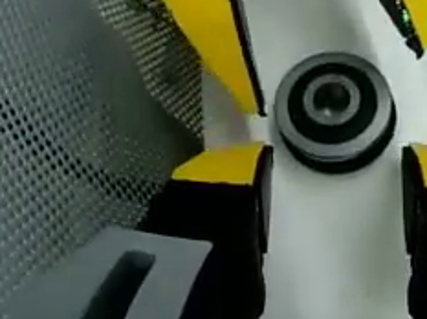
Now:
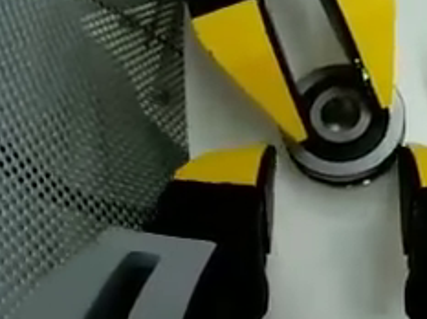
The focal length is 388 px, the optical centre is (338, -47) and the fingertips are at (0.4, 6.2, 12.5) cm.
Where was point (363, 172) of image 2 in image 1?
[356, 153]
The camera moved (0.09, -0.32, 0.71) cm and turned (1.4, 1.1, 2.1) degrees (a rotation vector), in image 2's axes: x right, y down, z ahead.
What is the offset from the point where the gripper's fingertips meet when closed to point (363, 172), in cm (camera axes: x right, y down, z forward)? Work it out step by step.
In image 1: (356, 153)
Lens distortion: too large to triangulate
Estimated depth ≈ 10.7 cm
Right of the camera ≈ 0.8 cm
Down from the camera ≈ 6.8 cm
From the fingertips = (right, down, depth) − fingertips = (0.8, 6.8, 10.7) − (0.4, 6.2, 12.5) = (0.4, 0.6, -1.8) cm
Between the fingers? yes
